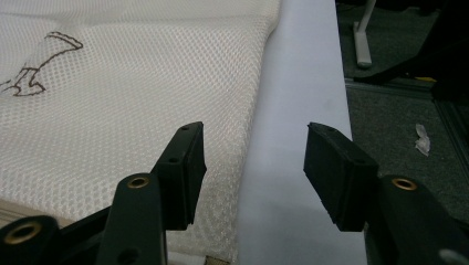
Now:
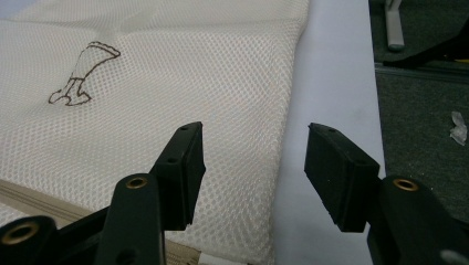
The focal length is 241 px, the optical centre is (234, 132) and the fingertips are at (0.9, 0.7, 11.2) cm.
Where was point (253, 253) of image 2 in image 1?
[212, 243]
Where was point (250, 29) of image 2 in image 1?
[220, 23]
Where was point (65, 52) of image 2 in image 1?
[21, 42]
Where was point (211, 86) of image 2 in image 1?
[178, 78]
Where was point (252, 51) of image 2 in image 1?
[221, 44]
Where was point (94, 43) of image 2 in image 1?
[53, 33]
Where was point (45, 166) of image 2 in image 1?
out of view
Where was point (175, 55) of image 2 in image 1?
[141, 48]
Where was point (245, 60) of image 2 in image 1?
[213, 53]
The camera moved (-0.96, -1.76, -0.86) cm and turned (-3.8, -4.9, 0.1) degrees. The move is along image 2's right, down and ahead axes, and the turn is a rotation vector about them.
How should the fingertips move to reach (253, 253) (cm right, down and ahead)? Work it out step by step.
In image 1: (212, 243)
Lens distortion: small
With the camera's turn undone = (212, 243) rotated by (3.8, 4.9, -0.1) degrees = (233, 224)
Parallax in y = 224 − 253 = -29 px
Pixels from centre = 224 − 132 = 92 px
Depth = (focal length × move down − pixels from centre × move ahead) / parallax = (241 × (-1.76) − 92 × (-0.86)) / (-29) = (-424.16 − (-79.12)) / (-29) = -345.04 / (-29) = 11.9 cm
Right of the camera = (x − centre x) × depth / focal length = (253 − 234) × 11.9 / 241 = 0.9 cm
Down from the camera = (y − centre y) × depth / focal length = (253 − 132) × 11.9 / 241 = 6.0 cm
Offset = (right, down, depth) − fingertips = (0.9, 6.0, 11.9) − (0.9, 0.7, 11.2) = (0.0, 5.3, 0.7) cm
Between the fingers? no
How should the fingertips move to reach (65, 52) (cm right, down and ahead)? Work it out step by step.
In image 1: (21, 42)
Lens distortion: small
With the camera's turn undone = (21, 42) rotated by (3.8, 4.9, -0.1) degrees = (50, 31)
Parallax in y = 31 − 52 = -21 px
Pixels from centre = 31 − 132 = -101 px
Depth = (focal length × move down − pixels from centre × move ahead) / parallax = (241 × (-1.76) − (-101) × (-0.86)) / (-21) = (-424.16 − 86.86) / (-21) = -511.02 / (-21) = 24.3 cm
Right of the camera = (x − centre x) × depth / focal length = (65 − 234) × 24.3 / 241 = -17.0 cm
Down from the camera = (y − centre y) × depth / focal length = (52 − 132) × 24.3 / 241 = -8.1 cm
Offset = (right, down, depth) − fingertips = (-17.0, -8.1, 24.3) − (0.9, 0.7, 11.2) = (-17.9, -8.8, 13.1) cm
Between the fingers? no
